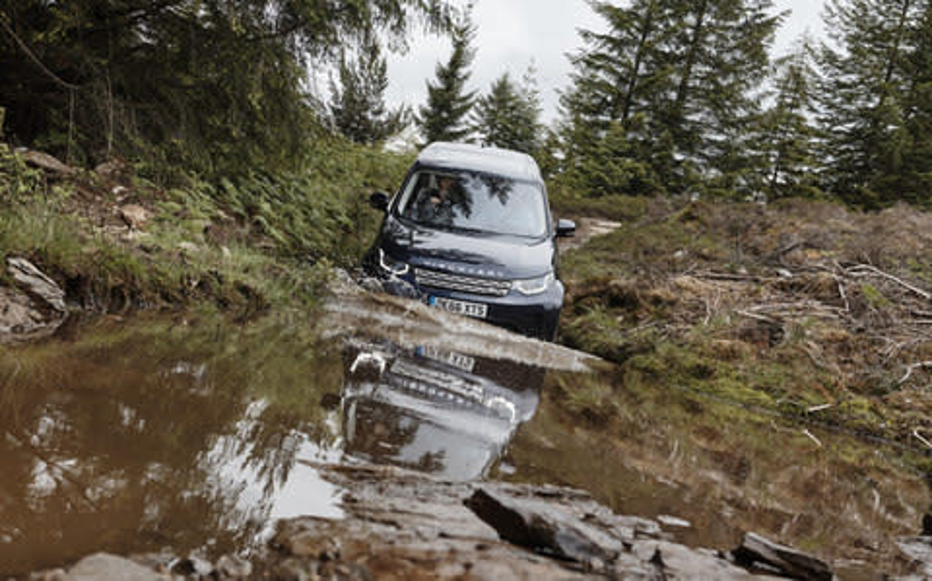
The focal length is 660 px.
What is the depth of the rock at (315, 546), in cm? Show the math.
Edge pixels: (290, 546), (340, 548)
Physical size ≈ 14.3 cm
Size in the image = √((340 - 290)² + (548 - 546)²) = 50 px
Distance = focal length × physical size / size in the image = 660 × 14.3 / 50 = 188.8 cm
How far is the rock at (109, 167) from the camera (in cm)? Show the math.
Edge pixels: (93, 174), (126, 164)
Physical size ≈ 38.6 cm
Size in the image = √((126 - 93)² + (174 - 164)²) = 34 px
Distance = focal length × physical size / size in the image = 660 × 38.6 / 34 = 749.3 cm
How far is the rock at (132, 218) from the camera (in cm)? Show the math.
Edge pixels: (119, 214), (149, 214)
Physical size ≈ 31.5 cm
Size in the image = 149 - 119 = 30 px
Distance = focal length × physical size / size in the image = 660 × 31.5 / 30 = 693.0 cm
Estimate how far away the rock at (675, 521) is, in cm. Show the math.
Edge pixels: (656, 518), (691, 524)
Physical size ≈ 14.9 cm
Size in the image = √((691 - 656)² + (524 - 518)²) = 36 px
Distance = focal length × physical size / size in the image = 660 × 14.9 / 36 = 273.2 cm
